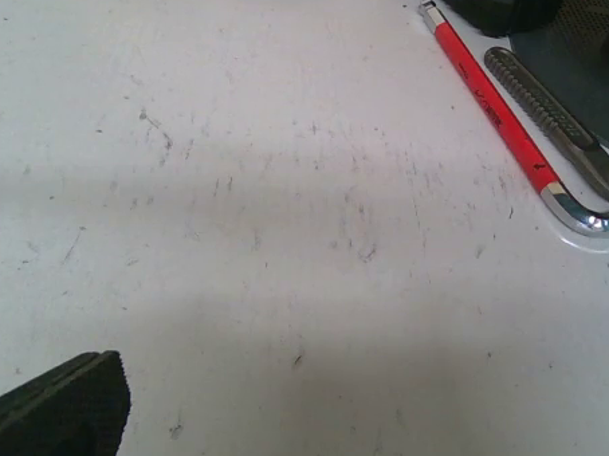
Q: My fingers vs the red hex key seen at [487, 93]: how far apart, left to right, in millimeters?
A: 62 millimeters right
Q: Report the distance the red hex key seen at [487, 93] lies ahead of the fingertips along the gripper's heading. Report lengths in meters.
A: 0.201 meters
